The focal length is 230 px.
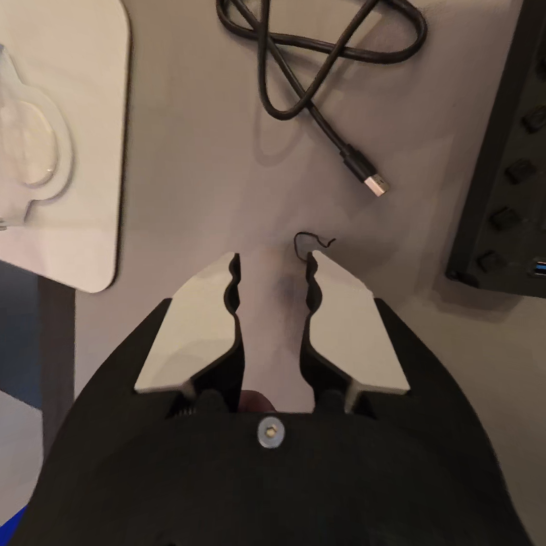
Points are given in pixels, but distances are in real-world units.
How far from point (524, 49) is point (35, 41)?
0.311m

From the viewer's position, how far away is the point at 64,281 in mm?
215

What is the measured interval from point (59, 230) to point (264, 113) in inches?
8.05

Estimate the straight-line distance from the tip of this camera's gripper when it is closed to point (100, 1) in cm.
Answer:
21.0

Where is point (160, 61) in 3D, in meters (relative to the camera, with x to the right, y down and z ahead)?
(-0.078, -0.146, 0.158)

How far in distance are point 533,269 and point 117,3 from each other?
0.975ft

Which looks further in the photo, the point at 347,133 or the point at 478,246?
the point at 347,133

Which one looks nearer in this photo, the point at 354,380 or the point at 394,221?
the point at 354,380

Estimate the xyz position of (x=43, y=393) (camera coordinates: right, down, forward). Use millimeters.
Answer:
(-264, 138, 263)

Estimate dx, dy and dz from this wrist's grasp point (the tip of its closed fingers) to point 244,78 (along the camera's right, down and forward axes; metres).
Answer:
(-0.019, -0.115, 0.006)

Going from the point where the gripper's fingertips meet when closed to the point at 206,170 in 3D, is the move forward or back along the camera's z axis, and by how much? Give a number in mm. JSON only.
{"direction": "forward", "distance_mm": 24}

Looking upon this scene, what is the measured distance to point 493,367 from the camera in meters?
0.148

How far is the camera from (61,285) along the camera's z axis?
0.222m

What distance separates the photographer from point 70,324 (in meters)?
0.230

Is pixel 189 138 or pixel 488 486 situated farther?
pixel 189 138

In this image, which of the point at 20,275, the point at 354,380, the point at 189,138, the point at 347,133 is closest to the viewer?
the point at 354,380

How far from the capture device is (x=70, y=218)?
7.82 inches

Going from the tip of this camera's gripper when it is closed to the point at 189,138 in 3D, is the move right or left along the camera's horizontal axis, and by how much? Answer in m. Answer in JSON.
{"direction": "left", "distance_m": 0.060}

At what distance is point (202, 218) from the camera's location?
17.5 cm

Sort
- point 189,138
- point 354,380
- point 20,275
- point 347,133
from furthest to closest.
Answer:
point 20,275, point 189,138, point 347,133, point 354,380

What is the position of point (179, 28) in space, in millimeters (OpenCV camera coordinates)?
(-62, -161, 151)

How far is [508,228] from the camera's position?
0.115m

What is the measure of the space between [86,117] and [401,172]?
23.1 cm

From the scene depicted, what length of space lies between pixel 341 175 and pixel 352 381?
12.7 cm

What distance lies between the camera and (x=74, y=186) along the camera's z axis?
19.1 centimetres

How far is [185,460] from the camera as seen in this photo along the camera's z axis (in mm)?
45

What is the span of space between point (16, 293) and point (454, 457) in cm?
36.2
